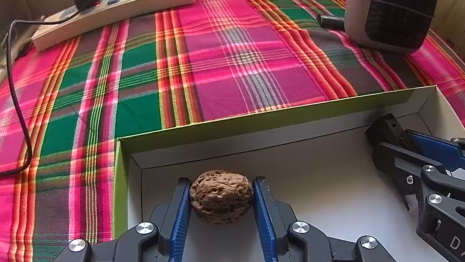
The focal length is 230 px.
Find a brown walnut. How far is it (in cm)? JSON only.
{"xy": [222, 196], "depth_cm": 10.0}
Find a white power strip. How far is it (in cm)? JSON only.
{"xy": [117, 9], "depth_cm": 25.6}
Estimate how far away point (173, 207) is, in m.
0.092
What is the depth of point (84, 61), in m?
0.219
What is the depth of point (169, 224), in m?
0.081
